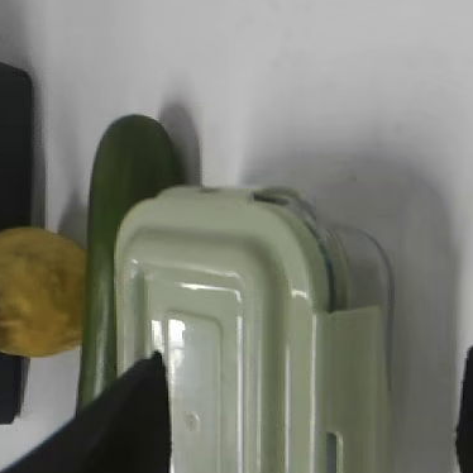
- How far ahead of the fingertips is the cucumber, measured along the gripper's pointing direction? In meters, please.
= 0.159
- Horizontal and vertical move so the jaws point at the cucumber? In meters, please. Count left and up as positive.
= 0.071, 0.004
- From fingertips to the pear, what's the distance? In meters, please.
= 0.229
